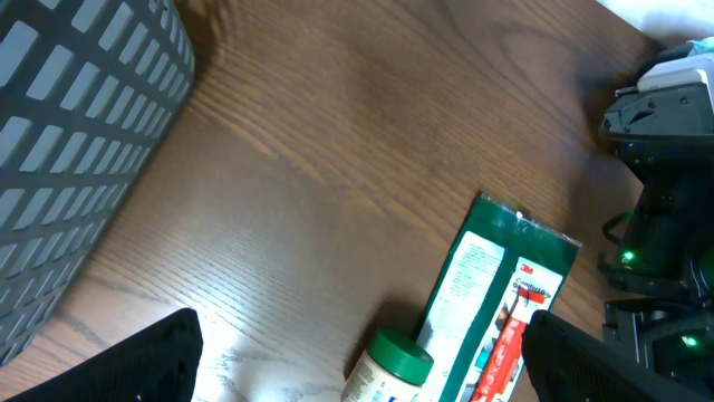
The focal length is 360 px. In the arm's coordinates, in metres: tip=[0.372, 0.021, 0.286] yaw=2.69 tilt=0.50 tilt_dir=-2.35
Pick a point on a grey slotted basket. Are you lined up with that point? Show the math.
Grey slotted basket: at (97, 61)
Where the gripper would land: (309, 237)
Offset right in the image ≈ -0.120 m
Offset up in the image ≈ 0.106 m
Image right, in the arm's axes = (cos(yaw), sin(yaw)) = (cos(2.69), sin(2.69)) = (-0.900, 0.436)
Image up, in the arm's axes = (-sin(yaw), cos(yaw)) = (-0.436, -0.900)
Move = offset right × image right + offset up × image up = -0.120 × (-0.900, 0.436) + 0.106 × (-0.436, -0.900) = (0.062, -0.148) m
Target = tip + move = (0.372, 0.021) + (0.062, -0.148) = (0.434, -0.127) m
Distance to move = √(0.062² + (-0.148)²) = 0.160 m
Lined up (within 0.02 m)? 0.160 ≥ 0.02, so no
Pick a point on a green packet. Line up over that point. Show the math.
Green packet: at (511, 257)
Where the gripper would land: (309, 237)
Offset right in the image ≈ 0.226 m
Offset up in the image ≈ -0.022 m
Image right, in the arm's axes = (cos(yaw), sin(yaw)) = (cos(2.69), sin(2.69)) = (-0.900, 0.436)
Image up, in the arm's axes = (-sin(yaw), cos(yaw)) = (-0.436, -0.900)
Move = offset right × image right + offset up × image up = 0.226 × (-0.900, 0.436) + (-0.022) × (-0.436, -0.900) = (-0.194, 0.118) m
Target = tip + move = (0.372, 0.021) + (-0.194, 0.118) = (0.178, 0.139) m
Distance to move = √((-0.194)² + 0.118²) = 0.227 m
Lined up before moving (within 0.02 m)? 0.227 ≥ 0.02, so no
